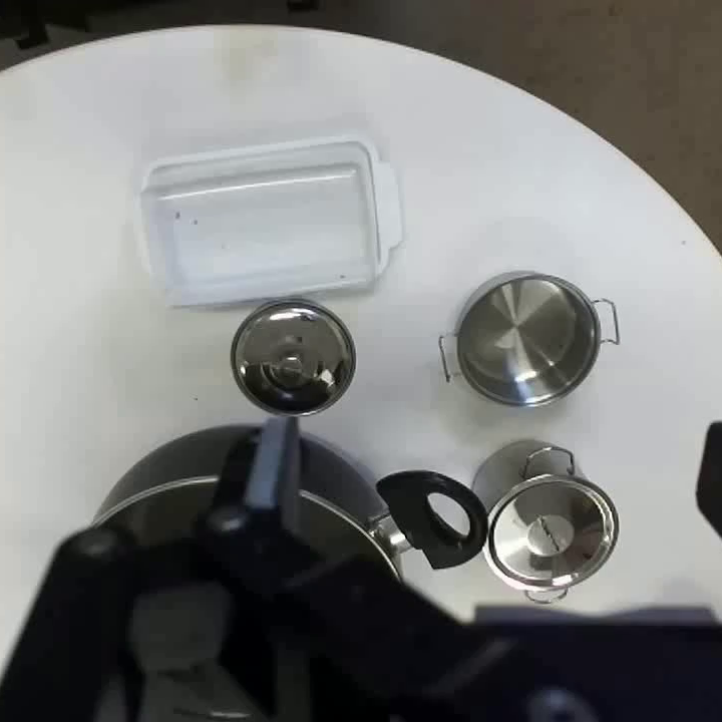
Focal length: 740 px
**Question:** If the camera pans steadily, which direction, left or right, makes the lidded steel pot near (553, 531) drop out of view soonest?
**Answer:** Left

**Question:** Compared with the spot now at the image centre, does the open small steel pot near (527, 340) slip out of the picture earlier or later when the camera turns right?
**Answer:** Later

